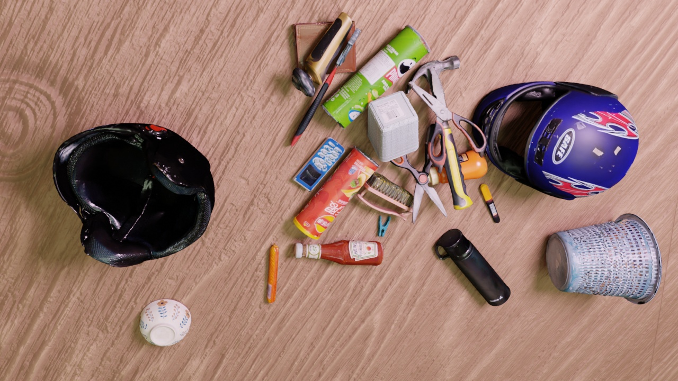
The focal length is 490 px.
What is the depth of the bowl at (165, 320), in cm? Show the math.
Edges: (139, 322), (191, 321)
Actual span parallel to the image plane: about 11.8 cm
Apparent span = sqrt((191 - 139)^2 + (322 - 321)^2) = 52 px
Depth = focal length * actual span / apparent span = 490 * 11.8 / 52 = 111.2 cm
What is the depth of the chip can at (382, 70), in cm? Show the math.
Edges: (332, 118), (420, 35)
Actual span parallel to the image plane: about 24.4 cm
Apparent span = sqrt((420 - 332)^2 + (118 - 35)^2) = 121 px
Depth = focal length * actual span / apparent span = 490 * 24.4 / 121 = 98.8 cm
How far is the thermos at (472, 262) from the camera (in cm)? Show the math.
Edges: (441, 235), (506, 301)
Actual span parallel to the image plane: about 23.4 cm
Apparent span = sqrt((506 - 441)^2 + (301 - 235)^2) = 93 px
Depth = focal length * actual span / apparent span = 490 * 23.4 / 93 = 123.3 cm
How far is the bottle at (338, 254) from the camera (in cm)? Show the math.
Edges: (294, 252), (383, 252)
Actual span parallel to the image plane: about 20.6 cm
Apparent span = 383 - 294 = 89 px
Depth = focal length * actual span / apparent span = 490 * 20.6 / 89 = 113.4 cm
